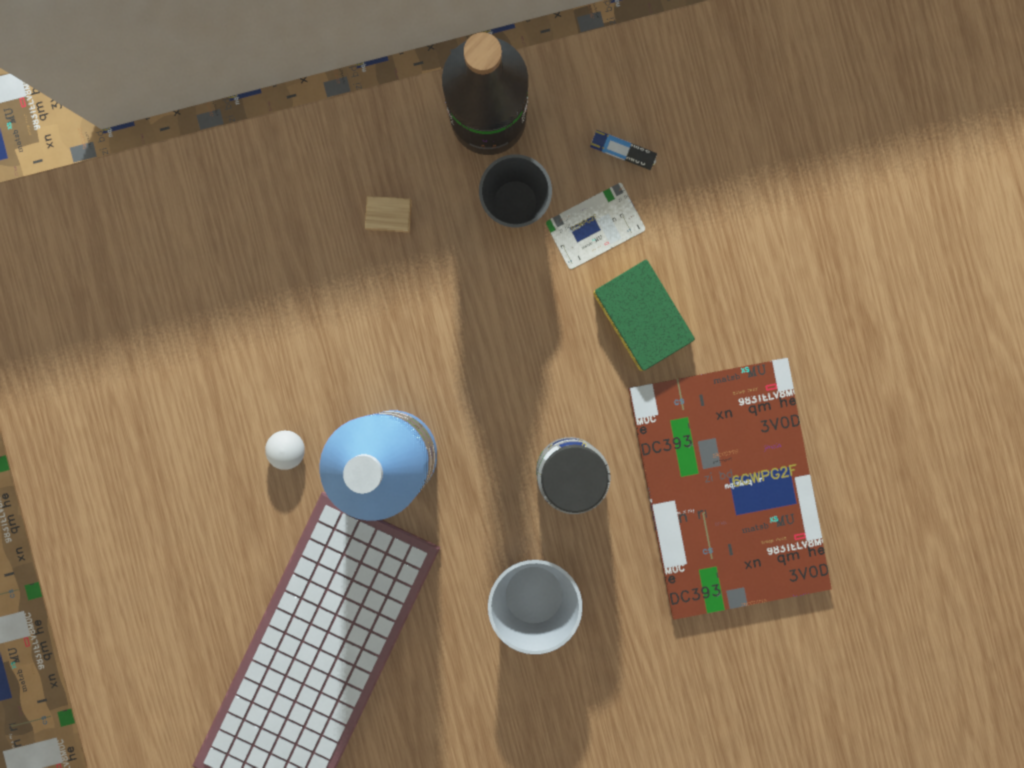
How much further away from here is the cup at (515, 190) than the bottle at (377, 464)?
About 0.31 meters
Depth of the surface at (530, 118) from the viewer?
About 1.49 meters
Straight-line distance, the block at (388, 214) to the cup at (515, 190)?
About 0.13 meters
